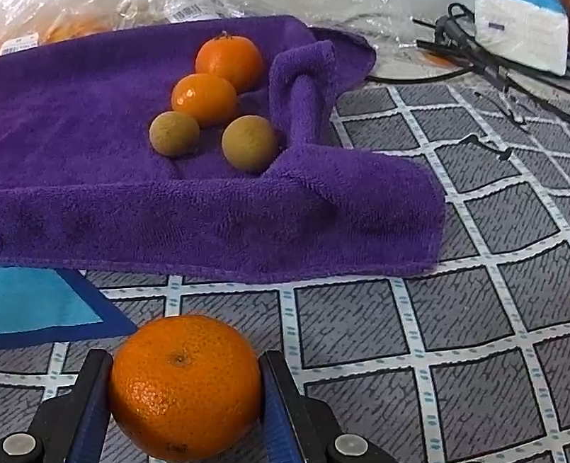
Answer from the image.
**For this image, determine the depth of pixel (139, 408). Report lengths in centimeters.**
9.2 centimeters

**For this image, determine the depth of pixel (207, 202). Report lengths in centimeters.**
14.8 centimeters

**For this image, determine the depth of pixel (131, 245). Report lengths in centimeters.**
15.9 centimeters

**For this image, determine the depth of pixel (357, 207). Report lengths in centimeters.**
15.4 centimeters

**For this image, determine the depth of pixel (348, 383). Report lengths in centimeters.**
13.3 centimeters

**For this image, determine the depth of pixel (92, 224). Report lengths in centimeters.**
15.5 centimeters

